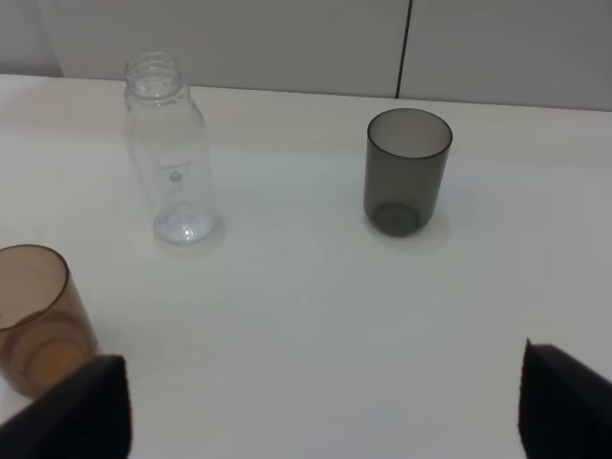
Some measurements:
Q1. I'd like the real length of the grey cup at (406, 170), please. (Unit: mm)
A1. It measures roughly 116 millimeters.

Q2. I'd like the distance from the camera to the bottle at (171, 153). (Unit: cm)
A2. Roughly 44.5 centimeters.

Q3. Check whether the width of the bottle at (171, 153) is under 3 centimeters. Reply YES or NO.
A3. NO.

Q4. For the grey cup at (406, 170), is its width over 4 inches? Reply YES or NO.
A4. NO.

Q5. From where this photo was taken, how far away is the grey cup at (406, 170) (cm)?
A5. Maybe 47.9 centimeters.

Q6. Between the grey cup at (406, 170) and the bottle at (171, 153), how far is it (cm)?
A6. Just about 18.9 centimeters.

